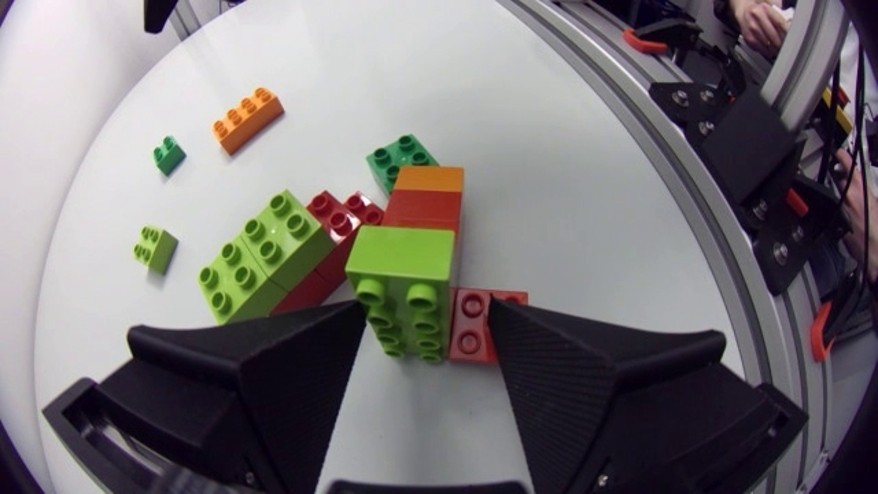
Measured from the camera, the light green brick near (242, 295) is 4 inches away.
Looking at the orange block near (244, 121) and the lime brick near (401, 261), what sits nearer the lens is the lime brick.
